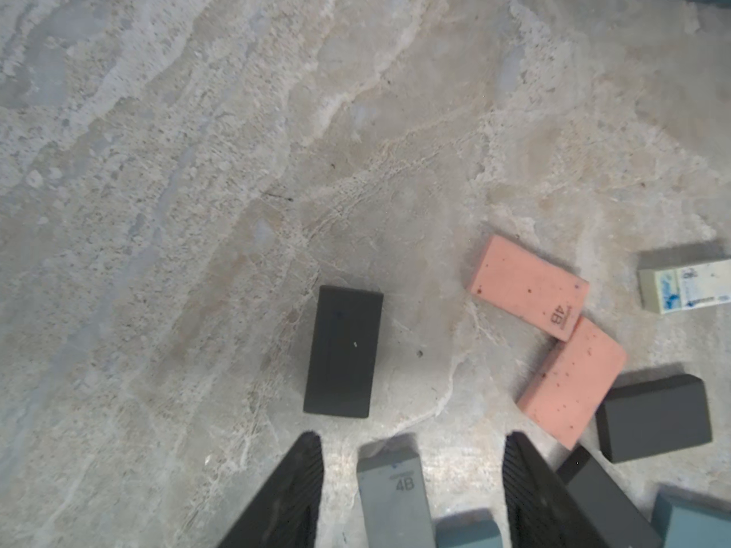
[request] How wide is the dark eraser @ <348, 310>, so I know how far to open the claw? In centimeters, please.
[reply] 2.4 cm
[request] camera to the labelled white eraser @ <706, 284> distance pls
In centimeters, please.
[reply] 15.7 cm
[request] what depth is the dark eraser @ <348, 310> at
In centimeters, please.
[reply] 14.5 cm
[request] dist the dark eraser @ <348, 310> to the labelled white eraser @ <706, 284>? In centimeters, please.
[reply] 14.4 cm
